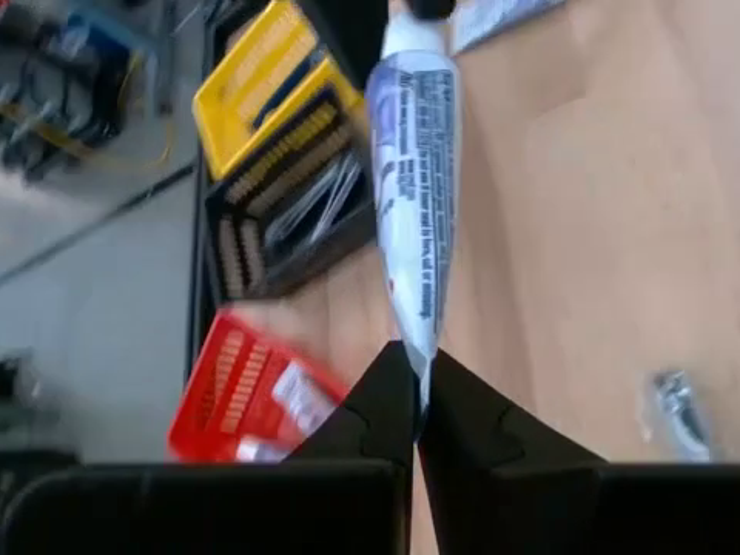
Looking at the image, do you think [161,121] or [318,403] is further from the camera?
[161,121]

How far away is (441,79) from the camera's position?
0.115 meters

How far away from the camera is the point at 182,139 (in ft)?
7.523

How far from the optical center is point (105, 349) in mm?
2232

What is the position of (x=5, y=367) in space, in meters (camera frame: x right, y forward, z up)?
(-1.999, 2.696, -0.494)

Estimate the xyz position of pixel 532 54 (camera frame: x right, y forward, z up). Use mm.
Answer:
(106, 325, 145)

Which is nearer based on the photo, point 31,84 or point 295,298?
point 295,298

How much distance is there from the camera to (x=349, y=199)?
1.241 ft

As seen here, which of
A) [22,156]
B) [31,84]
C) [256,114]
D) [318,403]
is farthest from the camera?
[22,156]

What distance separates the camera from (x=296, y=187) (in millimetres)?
422

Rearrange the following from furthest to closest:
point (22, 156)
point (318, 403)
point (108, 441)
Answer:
point (22, 156), point (108, 441), point (318, 403)

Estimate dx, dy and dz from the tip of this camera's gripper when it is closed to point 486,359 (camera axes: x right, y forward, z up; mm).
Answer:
(59, 184, -28)

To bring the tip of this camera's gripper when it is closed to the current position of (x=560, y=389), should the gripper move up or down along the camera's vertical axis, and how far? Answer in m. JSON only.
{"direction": "down", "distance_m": 0.040}

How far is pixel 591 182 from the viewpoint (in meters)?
0.282

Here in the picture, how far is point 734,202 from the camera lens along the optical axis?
0.239 metres

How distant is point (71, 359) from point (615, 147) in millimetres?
2679

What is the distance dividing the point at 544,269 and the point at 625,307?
1.89 inches

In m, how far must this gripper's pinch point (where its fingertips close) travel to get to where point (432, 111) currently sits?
0.057

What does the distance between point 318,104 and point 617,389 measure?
272 millimetres

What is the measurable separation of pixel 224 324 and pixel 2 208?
13.001 ft

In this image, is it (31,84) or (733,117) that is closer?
(733,117)

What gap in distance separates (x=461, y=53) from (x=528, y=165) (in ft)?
0.362

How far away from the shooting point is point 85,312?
2432mm

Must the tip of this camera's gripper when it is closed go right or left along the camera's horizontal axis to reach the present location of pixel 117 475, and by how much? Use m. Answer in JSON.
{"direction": "left", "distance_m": 0.028}

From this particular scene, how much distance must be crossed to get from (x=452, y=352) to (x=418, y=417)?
0.739 feet

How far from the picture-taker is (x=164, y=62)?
8.365ft

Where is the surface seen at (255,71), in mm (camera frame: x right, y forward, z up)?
(-106, 460, 190)
